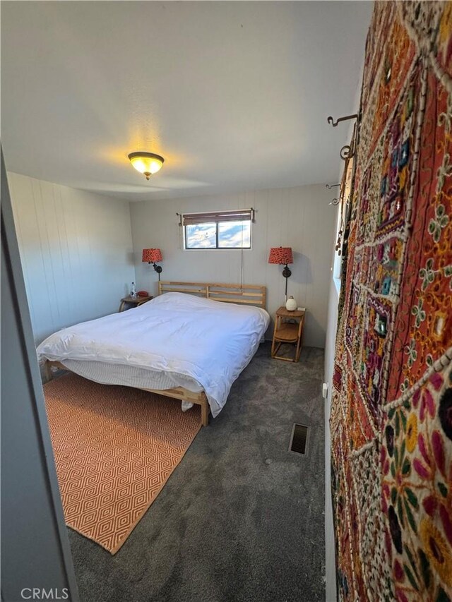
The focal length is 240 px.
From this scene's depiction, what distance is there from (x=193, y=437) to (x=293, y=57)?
251 cm

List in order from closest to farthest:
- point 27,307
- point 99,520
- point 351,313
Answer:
point 27,307 → point 351,313 → point 99,520

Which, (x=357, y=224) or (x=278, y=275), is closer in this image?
(x=357, y=224)

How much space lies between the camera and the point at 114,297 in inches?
171

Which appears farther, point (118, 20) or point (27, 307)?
point (118, 20)

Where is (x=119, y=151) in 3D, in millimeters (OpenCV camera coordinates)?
(-977, -1377, 2184)

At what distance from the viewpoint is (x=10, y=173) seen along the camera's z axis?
2.81 meters

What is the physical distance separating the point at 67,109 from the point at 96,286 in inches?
114

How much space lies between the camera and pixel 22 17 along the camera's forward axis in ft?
3.16

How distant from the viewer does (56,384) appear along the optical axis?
8.83 ft

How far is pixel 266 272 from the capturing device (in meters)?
3.80

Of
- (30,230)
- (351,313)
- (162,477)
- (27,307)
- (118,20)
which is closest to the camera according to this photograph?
(27,307)

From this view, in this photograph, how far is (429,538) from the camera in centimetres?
22

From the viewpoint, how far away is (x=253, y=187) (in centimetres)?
346

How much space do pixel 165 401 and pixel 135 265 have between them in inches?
124

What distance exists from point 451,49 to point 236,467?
203 cm

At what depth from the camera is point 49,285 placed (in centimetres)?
335

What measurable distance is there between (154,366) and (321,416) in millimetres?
1579

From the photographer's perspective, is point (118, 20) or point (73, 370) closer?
point (118, 20)

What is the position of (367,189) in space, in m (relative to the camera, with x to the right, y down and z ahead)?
(0.43, -0.34, 0.71)

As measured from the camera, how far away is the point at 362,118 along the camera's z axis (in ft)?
2.91

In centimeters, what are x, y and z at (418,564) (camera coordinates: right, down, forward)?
(19, 26, 23)

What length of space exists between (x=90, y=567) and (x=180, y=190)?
387 cm
